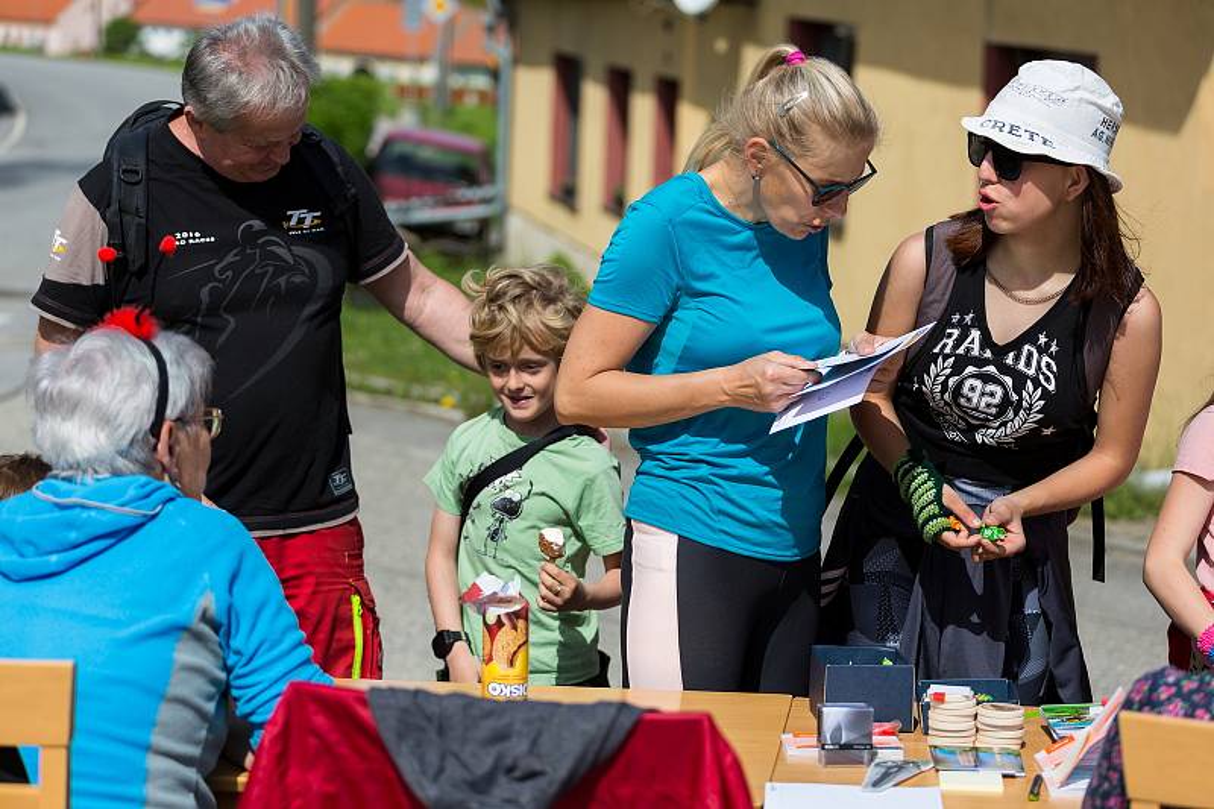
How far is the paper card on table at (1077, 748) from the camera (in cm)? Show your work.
Opposite edges: (1036, 763), (1125, 693)
Real span ~ 20.2 cm
Apparent span = sqrt((1125 - 1036)**2 + (763 - 693)**2) = 113 px
Focal length ~ 1840 px
Distance = focal length * real span / apparent span = 1840 * 20.2 / 113 = 328.9 cm
